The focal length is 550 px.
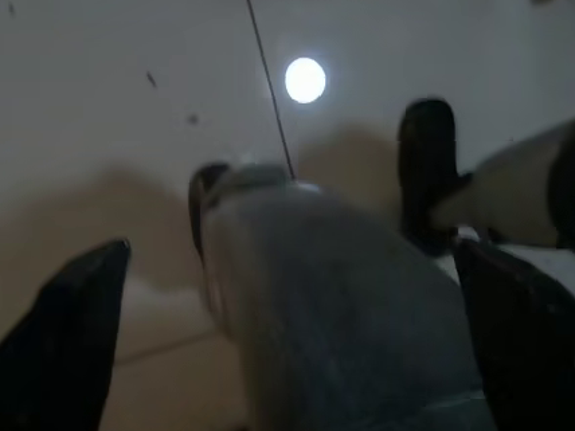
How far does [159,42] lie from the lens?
561 mm

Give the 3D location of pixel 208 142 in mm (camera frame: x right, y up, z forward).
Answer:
(-86, 80, 594)

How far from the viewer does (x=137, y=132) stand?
572 millimetres

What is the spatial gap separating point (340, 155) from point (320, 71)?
0.097 m

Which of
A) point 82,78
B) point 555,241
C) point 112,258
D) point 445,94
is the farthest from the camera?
point 445,94

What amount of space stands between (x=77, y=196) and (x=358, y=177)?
0.315 meters

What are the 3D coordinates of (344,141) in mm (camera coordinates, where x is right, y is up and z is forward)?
(65, 85, 630)

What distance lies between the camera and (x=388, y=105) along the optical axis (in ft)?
2.082

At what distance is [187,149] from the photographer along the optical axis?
1.932 feet

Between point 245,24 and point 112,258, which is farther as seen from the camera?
point 245,24

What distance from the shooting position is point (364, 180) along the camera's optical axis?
645mm

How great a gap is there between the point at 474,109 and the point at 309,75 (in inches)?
8.23

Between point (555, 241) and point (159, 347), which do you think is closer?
point (555, 241)

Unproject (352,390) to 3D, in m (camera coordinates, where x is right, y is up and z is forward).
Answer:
(0.014, -0.038, 0.119)

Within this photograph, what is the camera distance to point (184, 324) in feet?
2.055

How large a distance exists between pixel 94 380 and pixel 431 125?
1.925 ft

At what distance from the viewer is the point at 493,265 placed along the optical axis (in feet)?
0.314

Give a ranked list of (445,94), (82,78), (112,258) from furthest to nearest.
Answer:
(445,94) → (82,78) → (112,258)

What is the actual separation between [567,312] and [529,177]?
322 millimetres

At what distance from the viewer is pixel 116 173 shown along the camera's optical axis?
574mm

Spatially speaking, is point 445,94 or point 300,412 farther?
point 445,94

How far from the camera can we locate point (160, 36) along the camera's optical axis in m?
0.560

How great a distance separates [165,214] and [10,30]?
24.2cm
